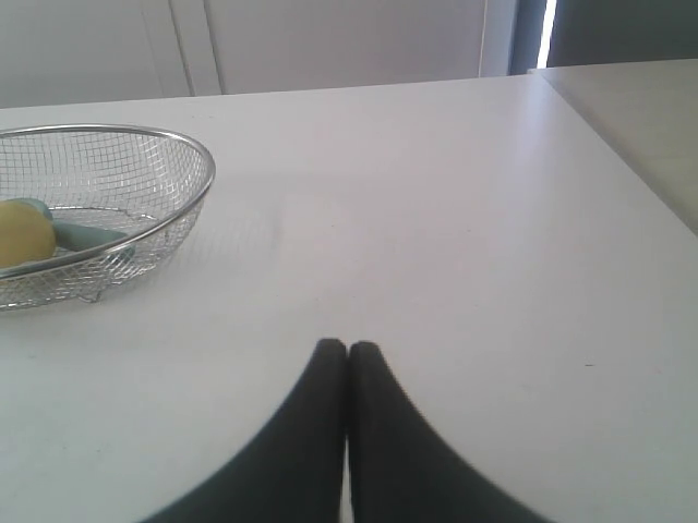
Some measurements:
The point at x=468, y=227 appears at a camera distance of 0.44 m.
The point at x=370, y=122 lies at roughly 0.62 m from the camera.
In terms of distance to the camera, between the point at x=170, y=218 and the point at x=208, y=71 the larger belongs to the point at x=208, y=71.
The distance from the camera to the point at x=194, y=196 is 0.37 m.
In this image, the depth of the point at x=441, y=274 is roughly 0.39 m.
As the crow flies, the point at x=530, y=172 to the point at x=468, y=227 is 0.11 m.
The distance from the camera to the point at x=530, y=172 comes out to 0.50 m.
